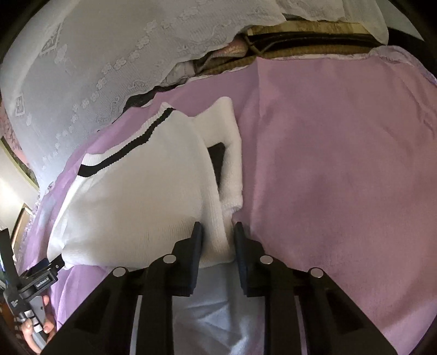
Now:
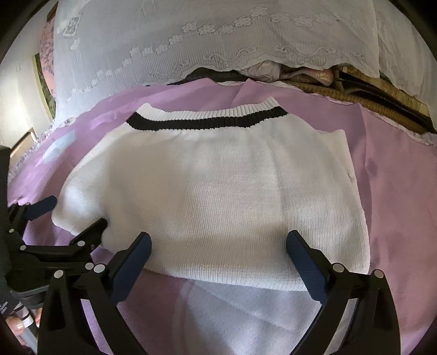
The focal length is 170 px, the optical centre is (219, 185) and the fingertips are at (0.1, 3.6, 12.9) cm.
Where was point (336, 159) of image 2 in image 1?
[198, 137]
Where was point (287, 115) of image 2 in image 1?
[171, 113]
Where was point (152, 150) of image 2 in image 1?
[92, 190]
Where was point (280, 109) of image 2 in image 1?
[169, 110]
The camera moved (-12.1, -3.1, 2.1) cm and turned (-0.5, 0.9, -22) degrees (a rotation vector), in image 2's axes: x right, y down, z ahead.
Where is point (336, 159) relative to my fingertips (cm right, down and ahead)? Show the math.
Same point in image 1: (198, 137)
Lens distortion: too large to triangulate
Depth by eye ~ 14.0 cm
Right of the camera ~ 11.8 cm
Down from the camera ~ -2.7 cm
From the fingertips = (right, down, depth) - fingertips = (11.8, -2.7, 14.0) - (0.1, 3.6, 12.9) = (11.7, -6.3, 1.1) cm
Between the fingers? no
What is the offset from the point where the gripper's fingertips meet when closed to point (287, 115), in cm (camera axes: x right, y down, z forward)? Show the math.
Same point in image 1: (171, 113)
Lens distortion: too large to triangulate
Depth by eye ~ 20.3 cm
Right of the camera ~ 9.2 cm
Down from the camera ~ -9.6 cm
From the fingertips = (right, down, depth) - fingertips = (9.2, -9.6, 20.3) - (0.1, 3.6, 12.9) = (9.1, -13.2, 7.4) cm
Between the fingers? no
